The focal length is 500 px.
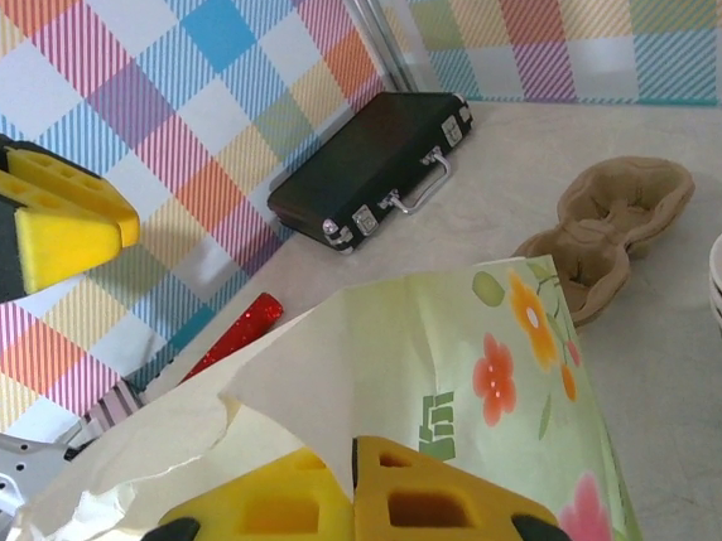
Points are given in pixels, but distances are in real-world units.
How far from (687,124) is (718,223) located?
0.166m

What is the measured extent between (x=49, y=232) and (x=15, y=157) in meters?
0.058

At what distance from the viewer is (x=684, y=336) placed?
1.391 feet

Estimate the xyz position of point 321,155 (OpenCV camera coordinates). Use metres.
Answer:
(-0.066, -0.189, 0.820)

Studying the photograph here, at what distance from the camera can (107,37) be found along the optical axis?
2.126ft

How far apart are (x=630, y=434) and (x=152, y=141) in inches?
27.16

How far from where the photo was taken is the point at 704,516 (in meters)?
0.338

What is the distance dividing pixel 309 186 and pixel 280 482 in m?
0.721

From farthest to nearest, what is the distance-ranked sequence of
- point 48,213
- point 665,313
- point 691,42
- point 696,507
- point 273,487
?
1. point 691,42
2. point 665,313
3. point 696,507
4. point 48,213
5. point 273,487

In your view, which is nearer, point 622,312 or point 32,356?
point 622,312

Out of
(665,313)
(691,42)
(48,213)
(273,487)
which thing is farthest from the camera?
(691,42)

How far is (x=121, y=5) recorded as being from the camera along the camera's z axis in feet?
2.126

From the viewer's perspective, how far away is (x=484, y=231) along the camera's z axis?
62.1 centimetres

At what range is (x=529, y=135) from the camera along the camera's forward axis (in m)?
0.709

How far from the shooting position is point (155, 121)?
714 mm

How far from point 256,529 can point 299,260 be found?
70.6 cm

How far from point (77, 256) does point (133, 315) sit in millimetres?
635

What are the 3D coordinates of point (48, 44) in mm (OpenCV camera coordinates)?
(-392, -284, 610)

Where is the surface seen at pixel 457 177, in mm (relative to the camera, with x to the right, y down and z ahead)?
(139, -135, 721)

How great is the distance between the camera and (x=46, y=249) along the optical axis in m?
0.185

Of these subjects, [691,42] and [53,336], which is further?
[53,336]

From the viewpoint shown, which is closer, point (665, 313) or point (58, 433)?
point (665, 313)

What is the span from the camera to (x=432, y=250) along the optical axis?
2.108 feet
